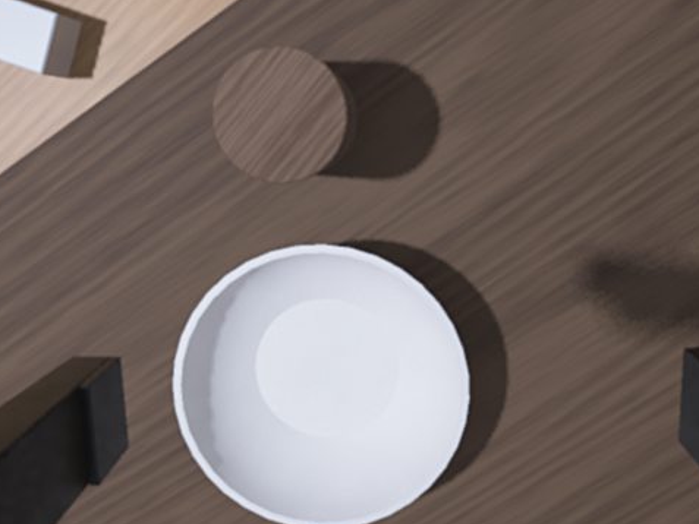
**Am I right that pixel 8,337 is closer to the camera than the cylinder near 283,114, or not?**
no

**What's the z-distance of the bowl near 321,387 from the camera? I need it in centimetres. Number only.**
36.1

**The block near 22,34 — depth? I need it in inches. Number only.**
12.7

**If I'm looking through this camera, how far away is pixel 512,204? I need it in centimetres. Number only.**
34.6

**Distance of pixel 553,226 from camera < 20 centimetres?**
no

